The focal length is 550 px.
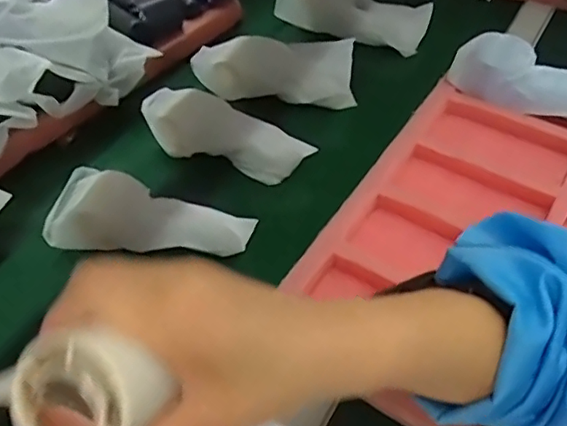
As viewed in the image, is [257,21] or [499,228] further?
[257,21]

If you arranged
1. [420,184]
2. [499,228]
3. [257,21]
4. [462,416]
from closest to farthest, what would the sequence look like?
[462,416]
[499,228]
[420,184]
[257,21]

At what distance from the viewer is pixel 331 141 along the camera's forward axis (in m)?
0.645

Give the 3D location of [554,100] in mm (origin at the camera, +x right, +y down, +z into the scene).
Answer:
(278, -115, 568)

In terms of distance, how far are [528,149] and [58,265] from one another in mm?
514

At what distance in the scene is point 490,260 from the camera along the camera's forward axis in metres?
0.332

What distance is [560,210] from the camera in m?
0.509

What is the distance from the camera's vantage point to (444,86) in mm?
619

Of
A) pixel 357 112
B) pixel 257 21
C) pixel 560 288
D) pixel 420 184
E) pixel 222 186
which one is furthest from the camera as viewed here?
pixel 257 21

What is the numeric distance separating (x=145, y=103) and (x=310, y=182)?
203 mm

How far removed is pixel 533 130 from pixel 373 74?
0.214m

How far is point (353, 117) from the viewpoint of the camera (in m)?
0.672

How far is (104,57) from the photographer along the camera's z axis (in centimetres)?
62.9

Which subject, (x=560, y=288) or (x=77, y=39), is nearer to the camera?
(x=560, y=288)

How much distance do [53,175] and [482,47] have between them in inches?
19.48

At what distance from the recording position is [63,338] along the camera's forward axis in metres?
0.218

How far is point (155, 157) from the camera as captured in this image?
0.663 meters

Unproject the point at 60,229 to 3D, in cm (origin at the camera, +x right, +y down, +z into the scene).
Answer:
(-21.1, 1.5, 52.3)

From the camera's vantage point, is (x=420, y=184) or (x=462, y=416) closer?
(x=462, y=416)

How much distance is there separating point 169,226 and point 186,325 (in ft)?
0.894

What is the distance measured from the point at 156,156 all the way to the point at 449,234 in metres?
0.354

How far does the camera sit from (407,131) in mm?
575

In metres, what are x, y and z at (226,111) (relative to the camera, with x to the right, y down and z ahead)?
(-0.059, -0.105, 0.574)
